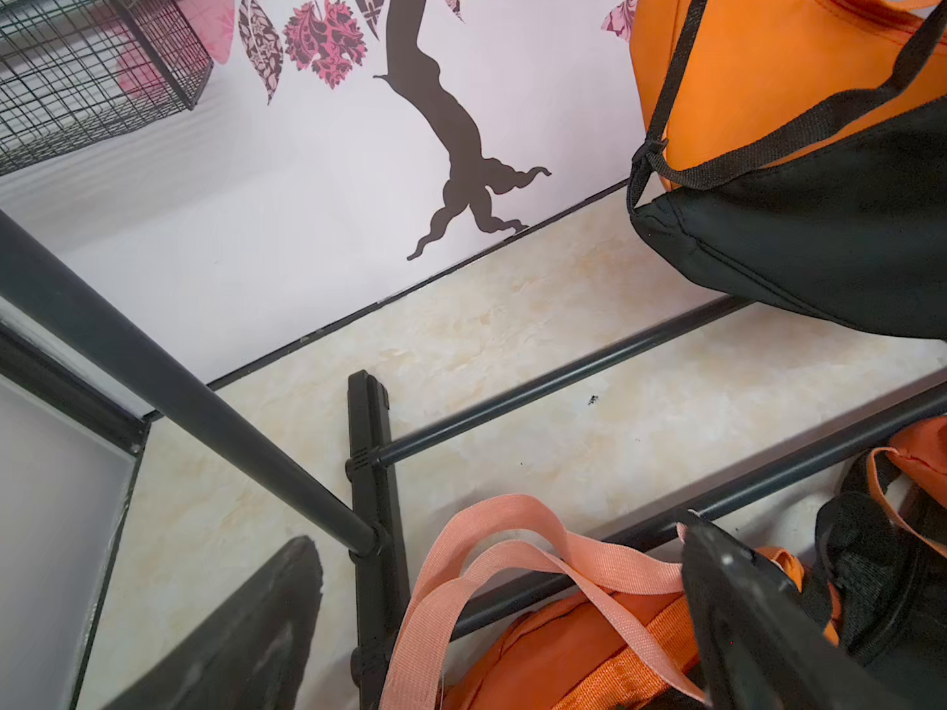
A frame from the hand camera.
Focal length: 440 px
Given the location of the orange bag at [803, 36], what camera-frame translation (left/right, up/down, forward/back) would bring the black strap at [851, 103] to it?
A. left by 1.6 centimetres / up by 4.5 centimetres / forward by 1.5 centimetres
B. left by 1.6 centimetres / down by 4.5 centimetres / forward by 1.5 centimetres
A.
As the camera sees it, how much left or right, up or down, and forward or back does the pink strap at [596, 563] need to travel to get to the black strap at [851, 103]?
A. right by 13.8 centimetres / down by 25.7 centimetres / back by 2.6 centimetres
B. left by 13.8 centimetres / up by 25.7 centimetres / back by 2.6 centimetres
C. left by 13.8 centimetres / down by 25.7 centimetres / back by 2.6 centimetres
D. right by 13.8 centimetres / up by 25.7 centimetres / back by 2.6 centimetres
D.
